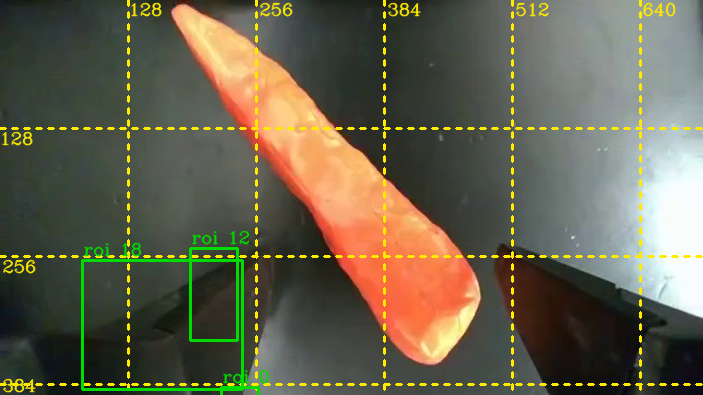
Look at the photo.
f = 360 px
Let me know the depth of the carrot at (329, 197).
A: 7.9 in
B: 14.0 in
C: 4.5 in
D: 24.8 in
C
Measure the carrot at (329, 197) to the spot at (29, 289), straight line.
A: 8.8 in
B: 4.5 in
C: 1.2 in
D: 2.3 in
B
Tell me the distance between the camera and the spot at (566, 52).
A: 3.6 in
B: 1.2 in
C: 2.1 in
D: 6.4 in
D
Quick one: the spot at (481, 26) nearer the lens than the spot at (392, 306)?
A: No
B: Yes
A
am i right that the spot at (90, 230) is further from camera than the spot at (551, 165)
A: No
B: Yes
A
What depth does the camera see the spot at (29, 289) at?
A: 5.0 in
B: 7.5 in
A
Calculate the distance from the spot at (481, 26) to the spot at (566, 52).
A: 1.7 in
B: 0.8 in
A
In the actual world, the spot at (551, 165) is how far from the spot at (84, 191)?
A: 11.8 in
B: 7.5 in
B
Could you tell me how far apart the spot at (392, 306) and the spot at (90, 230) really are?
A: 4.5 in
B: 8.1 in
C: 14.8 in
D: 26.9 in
A
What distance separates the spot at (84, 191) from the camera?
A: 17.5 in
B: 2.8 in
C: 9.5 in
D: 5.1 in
D
